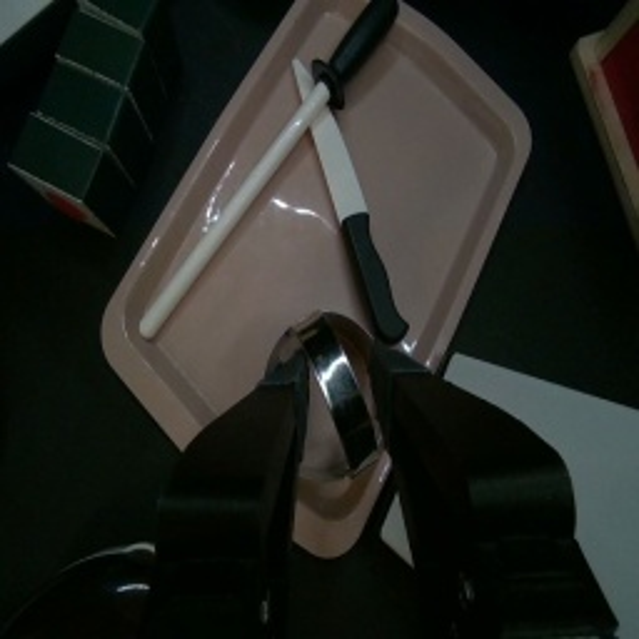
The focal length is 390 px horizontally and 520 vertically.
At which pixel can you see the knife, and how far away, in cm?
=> (378, 270), 20.1 centimeters
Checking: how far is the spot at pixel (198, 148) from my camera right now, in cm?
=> 22.2 centimeters
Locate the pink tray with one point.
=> (463, 151)
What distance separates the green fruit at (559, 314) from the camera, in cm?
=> This photo doesn't show any green fruit.
